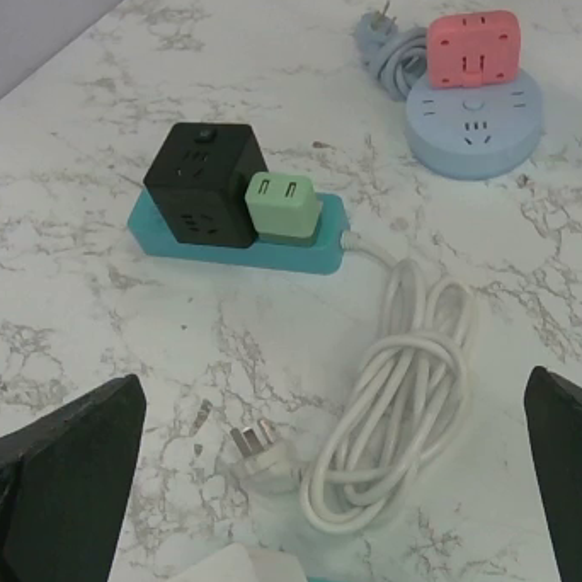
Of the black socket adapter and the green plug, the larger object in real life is the black socket adapter.
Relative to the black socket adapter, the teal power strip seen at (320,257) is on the right in the image.
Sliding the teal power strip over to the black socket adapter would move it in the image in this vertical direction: up.
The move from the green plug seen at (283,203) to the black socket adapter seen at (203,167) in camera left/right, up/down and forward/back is 2 inches to the left, 1 inch up and 0 inches forward.
